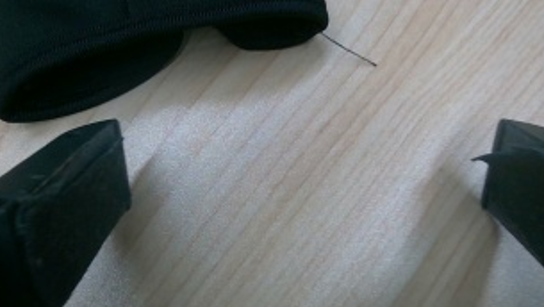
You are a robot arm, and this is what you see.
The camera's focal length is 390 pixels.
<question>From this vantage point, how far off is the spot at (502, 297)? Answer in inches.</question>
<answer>3.5 in</answer>
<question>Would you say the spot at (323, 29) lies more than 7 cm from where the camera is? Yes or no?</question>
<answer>Yes</answer>
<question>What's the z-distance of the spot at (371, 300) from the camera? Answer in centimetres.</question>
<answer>9.0 cm</answer>
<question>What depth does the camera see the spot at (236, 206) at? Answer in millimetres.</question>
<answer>97 mm</answer>
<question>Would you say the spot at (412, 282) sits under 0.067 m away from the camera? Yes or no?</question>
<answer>No</answer>
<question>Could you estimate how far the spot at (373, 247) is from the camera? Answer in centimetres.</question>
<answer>9.4 cm</answer>
